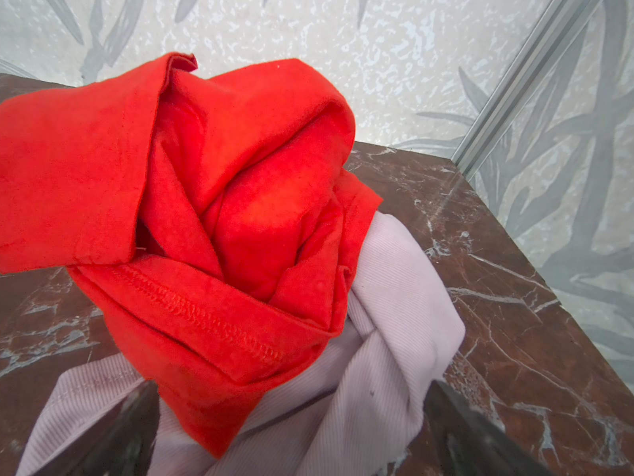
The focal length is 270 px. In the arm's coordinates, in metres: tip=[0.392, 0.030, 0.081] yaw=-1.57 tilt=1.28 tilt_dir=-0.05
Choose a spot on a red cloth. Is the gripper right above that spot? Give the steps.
Red cloth: pixel (168, 181)
Where the gripper would land: (265, 438)
Gap right in the picture ≈ -0.060 m
Gap up in the picture ≈ 0.074 m
Picture right, in the arm's axes = (cos(yaw), sin(yaw)) = (cos(-1.57), sin(-1.57)) = (0.001, -1.000)
Picture up, in the arm's axes = (-sin(yaw), cos(yaw)) = (1.000, 0.001)
Move = gap right × picture right + gap up × picture up = -0.060 × (0.001, -1.000) + 0.074 × (1.000, 0.001) = (0.074, 0.060) m
Goal = tip + move = (0.392, 0.030) + (0.074, 0.060) = (0.466, 0.090) m
Length of the move = √(0.074² + 0.060²) = 0.095 m
Lined up (within 0.02 m)? 0.095 ≥ 0.02, so no
